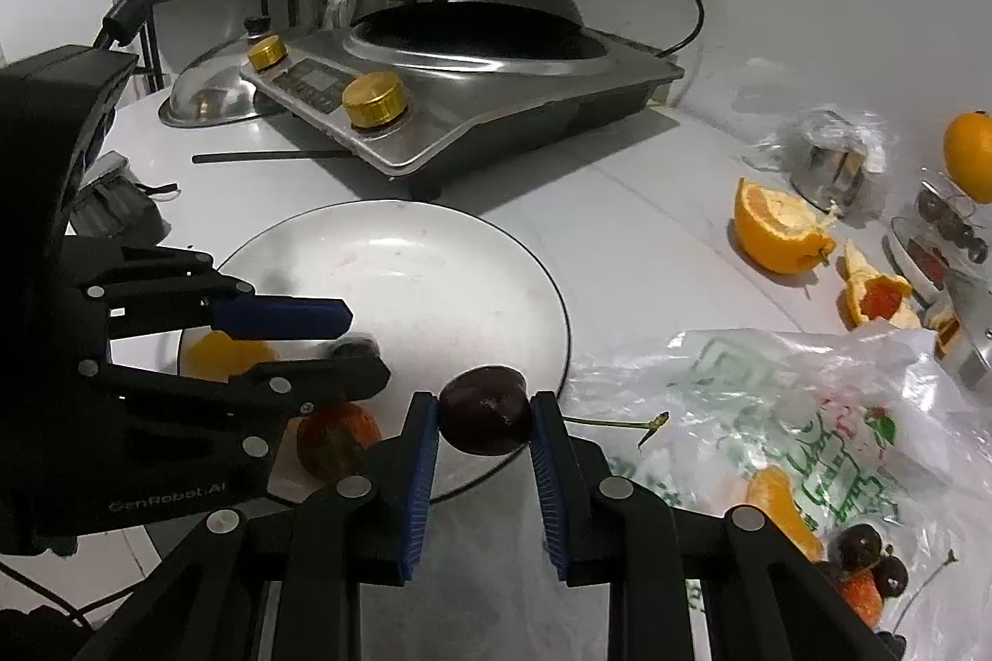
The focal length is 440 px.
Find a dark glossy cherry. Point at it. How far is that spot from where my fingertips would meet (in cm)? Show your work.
Where the fingertips would meet: at (486, 409), depth ≈ 12.9 cm
Dark glossy cherry: at (486, 407), depth ≈ 11.6 cm
Ahead = object depth - fingertip depth = 11.6 - 12.9 = -1.3 cm
Right of the fingertips ≈ 0.0 cm
Down from the fingertips ≈ -0.4 cm
Total distance = sqrt(ahead^2 + right^2 + down^2) = sqrt((-1.3)^2 + 0.0^2 + (-0.4)^2) = 1.4 cm
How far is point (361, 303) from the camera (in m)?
0.23
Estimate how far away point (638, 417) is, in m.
0.19
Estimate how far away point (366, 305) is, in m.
0.23
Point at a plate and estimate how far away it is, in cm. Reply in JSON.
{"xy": [418, 258], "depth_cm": 25.7}
